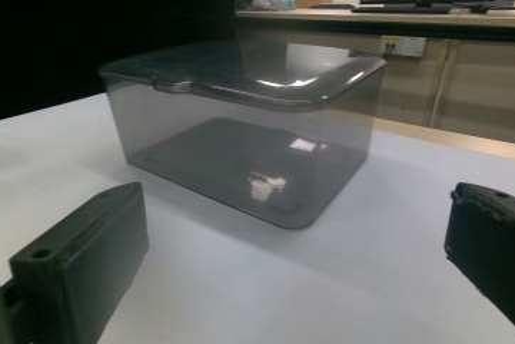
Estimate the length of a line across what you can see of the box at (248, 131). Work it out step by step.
Physical size ~ 25.4 cm
Edge pixels: (114, 118), (367, 143)
Apparent size = sqrt((367 - 114)**2 + (143 - 118)**2) = 254 px
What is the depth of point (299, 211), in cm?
23.3
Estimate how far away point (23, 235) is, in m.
0.24
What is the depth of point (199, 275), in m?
0.20
